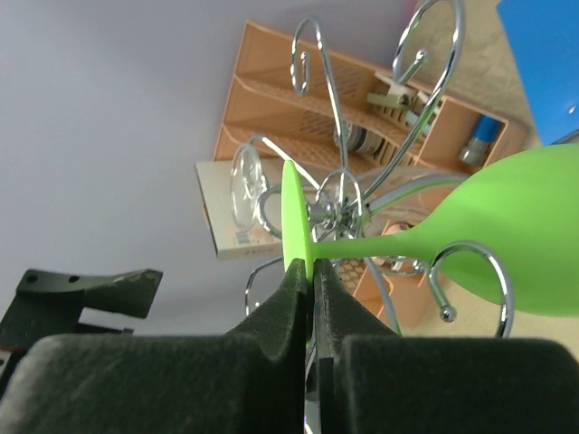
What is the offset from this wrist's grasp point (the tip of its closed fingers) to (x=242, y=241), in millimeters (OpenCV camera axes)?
(-67, 14, 357)

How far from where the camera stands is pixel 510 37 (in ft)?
1.573

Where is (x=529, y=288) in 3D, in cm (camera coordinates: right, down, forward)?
(9.2, 2.8, 14.4)

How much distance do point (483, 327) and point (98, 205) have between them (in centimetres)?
61.4

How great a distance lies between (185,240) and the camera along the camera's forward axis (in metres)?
0.750

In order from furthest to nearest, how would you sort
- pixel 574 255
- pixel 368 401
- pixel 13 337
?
pixel 13 337, pixel 574 255, pixel 368 401

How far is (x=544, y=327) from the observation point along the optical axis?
415 millimetres

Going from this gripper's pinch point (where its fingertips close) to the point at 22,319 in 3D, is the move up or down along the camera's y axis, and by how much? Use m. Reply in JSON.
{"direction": "down", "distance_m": 0.061}

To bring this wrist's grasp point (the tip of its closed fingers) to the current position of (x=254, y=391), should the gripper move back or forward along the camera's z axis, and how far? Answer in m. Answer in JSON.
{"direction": "back", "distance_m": 0.110}

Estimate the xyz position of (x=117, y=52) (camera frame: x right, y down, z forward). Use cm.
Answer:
(-24.6, -23.5, 58.1)

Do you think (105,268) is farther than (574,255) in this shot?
Yes

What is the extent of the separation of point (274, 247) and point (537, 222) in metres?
0.396

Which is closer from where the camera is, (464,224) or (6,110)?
(464,224)

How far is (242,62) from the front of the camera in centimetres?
60.6

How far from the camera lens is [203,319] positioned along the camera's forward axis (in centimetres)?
84.5

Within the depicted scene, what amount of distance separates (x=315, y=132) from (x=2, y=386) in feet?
1.801

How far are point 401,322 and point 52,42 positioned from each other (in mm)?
622

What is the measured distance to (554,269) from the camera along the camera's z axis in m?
0.138

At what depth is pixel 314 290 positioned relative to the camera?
113 millimetres

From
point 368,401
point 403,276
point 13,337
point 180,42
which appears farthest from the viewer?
point 180,42

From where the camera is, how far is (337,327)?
8.0 cm

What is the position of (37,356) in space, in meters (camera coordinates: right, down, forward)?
(-0.022, 0.012, 0.035)

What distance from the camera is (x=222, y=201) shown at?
57.5 centimetres

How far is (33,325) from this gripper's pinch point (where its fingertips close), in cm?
26.6

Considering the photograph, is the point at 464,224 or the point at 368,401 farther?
the point at 464,224

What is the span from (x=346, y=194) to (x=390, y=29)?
58.7cm

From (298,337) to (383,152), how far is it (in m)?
0.648
